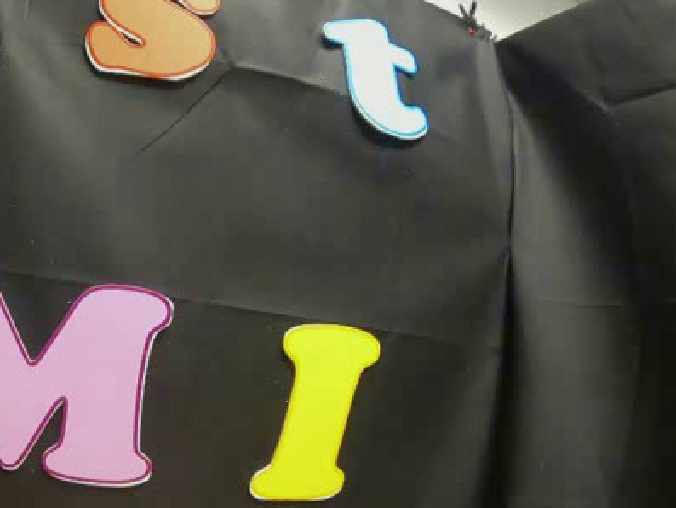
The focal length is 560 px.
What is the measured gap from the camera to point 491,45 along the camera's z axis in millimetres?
1180

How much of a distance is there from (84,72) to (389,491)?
842 mm

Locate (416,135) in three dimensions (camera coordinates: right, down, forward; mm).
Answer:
(147, -222, 914)

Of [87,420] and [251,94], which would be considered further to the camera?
[251,94]

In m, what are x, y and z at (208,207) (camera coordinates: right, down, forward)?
(-0.171, -0.071, 0.717)

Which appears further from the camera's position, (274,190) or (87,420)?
(274,190)

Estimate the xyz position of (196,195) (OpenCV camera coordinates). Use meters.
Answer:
(-0.186, -0.090, 0.713)

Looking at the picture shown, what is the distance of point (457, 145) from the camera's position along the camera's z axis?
0.962 m

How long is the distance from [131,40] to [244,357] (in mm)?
557

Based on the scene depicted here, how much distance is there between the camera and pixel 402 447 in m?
0.799

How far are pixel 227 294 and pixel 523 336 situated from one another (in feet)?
1.713

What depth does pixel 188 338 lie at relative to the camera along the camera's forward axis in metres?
0.672

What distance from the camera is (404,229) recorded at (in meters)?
0.854

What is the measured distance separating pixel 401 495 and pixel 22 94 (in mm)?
875

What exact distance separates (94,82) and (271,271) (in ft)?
1.292

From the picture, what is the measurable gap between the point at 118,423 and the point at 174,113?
0.491 meters

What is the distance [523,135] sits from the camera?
1.063m

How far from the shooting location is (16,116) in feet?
2.031

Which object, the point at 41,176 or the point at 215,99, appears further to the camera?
the point at 215,99

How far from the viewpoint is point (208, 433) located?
672 mm

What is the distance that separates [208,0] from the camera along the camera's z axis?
2.721 ft
